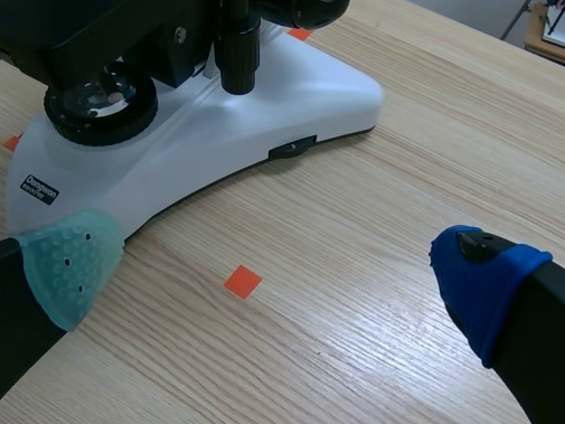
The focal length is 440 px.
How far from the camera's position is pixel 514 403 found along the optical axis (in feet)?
0.878

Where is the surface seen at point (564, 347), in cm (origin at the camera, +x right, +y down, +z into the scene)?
(5.1, 2.4, 7.4)

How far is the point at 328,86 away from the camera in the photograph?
34.4 cm

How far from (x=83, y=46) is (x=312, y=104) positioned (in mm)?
204

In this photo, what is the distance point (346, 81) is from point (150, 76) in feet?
0.495

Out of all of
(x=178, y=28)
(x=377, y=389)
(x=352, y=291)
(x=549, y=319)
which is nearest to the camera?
(x=549, y=319)

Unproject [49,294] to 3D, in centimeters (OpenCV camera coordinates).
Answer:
(-5.3, 1.9, 10.1)

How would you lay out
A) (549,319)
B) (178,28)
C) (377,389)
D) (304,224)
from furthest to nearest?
1. (304,224)
2. (377,389)
3. (178,28)
4. (549,319)

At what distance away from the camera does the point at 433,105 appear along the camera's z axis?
1.353ft

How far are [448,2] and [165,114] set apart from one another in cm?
129.3

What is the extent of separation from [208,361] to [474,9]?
1407mm

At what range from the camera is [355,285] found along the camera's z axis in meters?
0.307

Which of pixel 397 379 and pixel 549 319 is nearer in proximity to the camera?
pixel 549 319

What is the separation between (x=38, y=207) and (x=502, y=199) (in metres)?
0.341

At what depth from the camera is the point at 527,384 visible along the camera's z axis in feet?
0.276

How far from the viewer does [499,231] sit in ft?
1.113

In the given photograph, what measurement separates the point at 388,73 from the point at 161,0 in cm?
30.4

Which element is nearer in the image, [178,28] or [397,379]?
[178,28]

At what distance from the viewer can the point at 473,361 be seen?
0.281 meters

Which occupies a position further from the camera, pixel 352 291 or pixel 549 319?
pixel 352 291

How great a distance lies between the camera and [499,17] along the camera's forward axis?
4.342ft

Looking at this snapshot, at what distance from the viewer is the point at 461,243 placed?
0.337 ft

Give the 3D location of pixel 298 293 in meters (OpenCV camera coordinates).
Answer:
(0.011, 0.057, 0.302)
